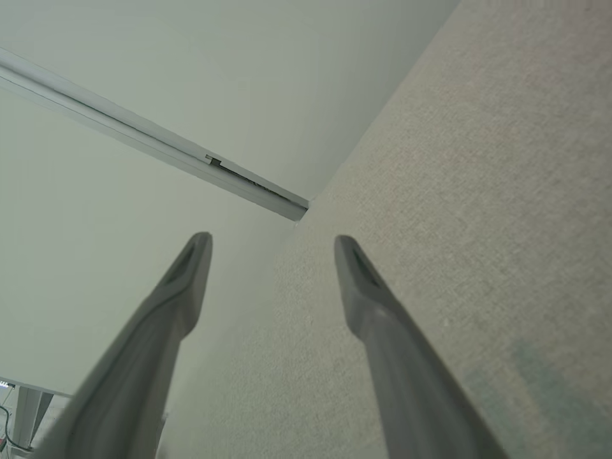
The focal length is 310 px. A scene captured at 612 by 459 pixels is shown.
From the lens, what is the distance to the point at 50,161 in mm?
603

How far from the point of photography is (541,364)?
137 millimetres

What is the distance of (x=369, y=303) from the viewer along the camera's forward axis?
0.258 ft

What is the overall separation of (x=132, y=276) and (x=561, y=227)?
87.1 cm

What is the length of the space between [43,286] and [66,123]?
1.562 ft

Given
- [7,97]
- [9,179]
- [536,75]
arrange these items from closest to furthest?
[536,75]
[7,97]
[9,179]

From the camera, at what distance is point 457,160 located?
22.2 cm

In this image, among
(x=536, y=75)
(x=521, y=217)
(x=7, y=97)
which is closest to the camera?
(x=521, y=217)

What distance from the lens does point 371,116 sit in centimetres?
64.8

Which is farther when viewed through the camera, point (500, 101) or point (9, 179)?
point (9, 179)

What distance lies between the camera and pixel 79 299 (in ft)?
2.648

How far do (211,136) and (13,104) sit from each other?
15.22 inches

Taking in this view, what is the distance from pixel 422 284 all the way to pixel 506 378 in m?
0.069

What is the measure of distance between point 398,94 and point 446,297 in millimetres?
252

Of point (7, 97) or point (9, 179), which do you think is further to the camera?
point (9, 179)

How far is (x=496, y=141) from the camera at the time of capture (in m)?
0.202

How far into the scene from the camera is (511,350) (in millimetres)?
149

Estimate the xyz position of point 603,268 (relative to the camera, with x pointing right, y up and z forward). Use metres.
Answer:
(0.121, -0.016, 0.133)

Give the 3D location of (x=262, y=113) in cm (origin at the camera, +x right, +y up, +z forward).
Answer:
(-8.9, 23.3, 61.6)

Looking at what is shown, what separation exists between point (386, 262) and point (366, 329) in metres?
0.165

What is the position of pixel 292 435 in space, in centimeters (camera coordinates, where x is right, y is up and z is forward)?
(-1.1, -16.5, 24.8)

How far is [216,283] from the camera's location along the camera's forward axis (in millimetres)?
834

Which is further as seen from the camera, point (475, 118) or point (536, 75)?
point (475, 118)
